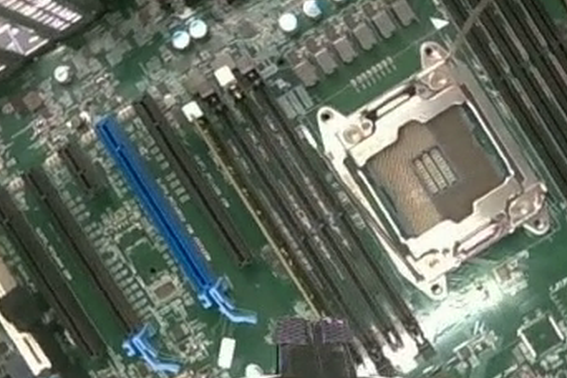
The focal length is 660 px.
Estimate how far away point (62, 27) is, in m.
0.285
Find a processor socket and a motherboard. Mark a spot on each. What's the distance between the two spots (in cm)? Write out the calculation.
Processor socket: pixel (445, 181), depth ≈ 29.8 cm
Motherboard: pixel (352, 115), depth ≈ 29.7 cm
Difference in the image plane ≈ 5.2 cm
Depth difference = 29.8 - 29.7 = 0.1 cm
Total distance = √(difference in the image plane² + depth difference²) = √(5.2² + 0.1²) = 5.2 cm
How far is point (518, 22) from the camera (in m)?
0.294
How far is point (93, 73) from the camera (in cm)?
30.3
